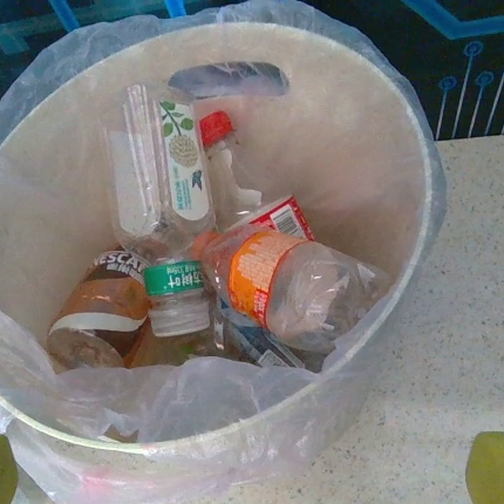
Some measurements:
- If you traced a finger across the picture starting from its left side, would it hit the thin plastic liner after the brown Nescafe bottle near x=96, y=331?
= yes
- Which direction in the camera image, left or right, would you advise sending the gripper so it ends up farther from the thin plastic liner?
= left
